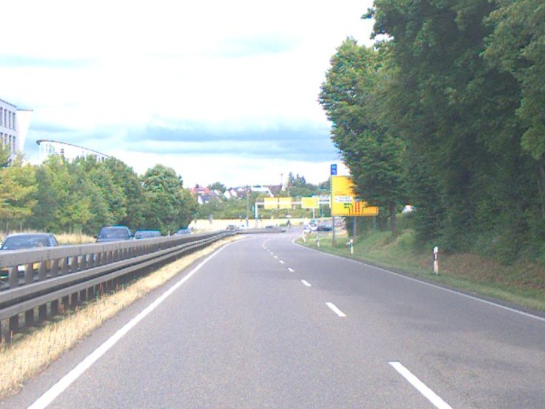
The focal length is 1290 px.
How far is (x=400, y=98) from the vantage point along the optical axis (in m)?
57.0

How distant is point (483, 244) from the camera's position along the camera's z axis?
180 ft

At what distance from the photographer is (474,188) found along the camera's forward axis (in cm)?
5972

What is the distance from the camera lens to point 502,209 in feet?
166

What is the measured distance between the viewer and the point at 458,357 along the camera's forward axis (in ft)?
51.5

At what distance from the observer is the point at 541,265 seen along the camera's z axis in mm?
42733

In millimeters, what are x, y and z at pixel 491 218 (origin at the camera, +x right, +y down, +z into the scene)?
(9752, 613, 57591)

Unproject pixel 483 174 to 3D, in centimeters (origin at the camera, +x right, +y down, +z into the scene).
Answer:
(890, -117, 5457)

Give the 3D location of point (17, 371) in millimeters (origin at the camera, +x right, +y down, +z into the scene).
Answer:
(-2575, 1609, 12973)

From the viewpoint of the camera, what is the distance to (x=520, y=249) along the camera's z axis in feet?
162

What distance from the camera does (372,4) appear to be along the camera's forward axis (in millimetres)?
44068

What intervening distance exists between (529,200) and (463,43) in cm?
662

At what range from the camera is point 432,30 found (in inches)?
1704
